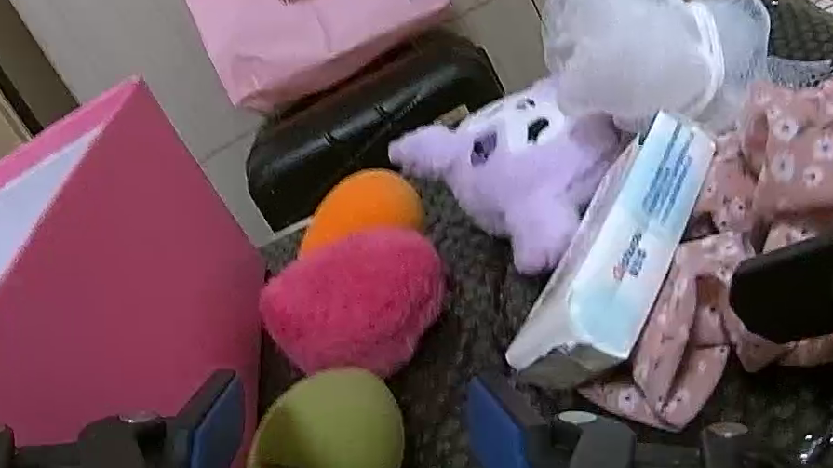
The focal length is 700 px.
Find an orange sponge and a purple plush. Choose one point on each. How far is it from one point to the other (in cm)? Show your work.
Orange sponge: at (363, 208), depth ≈ 26.1 cm
Purple plush: at (512, 171), depth ≈ 23.4 cm
Offset in the image plane ≈ 5.2 cm
Depth offset = 26.1 - 23.4 = 2.7 cm
Total distance = √(offset in the image plane² + depth offset²) = √(5.2² + 2.7²) = 5.9 cm
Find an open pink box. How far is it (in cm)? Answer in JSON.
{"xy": [79, 246], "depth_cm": 18.7}
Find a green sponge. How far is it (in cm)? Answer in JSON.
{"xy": [330, 455], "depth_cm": 17.0}
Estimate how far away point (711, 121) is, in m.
0.187
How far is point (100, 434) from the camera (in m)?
0.099
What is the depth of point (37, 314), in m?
0.154
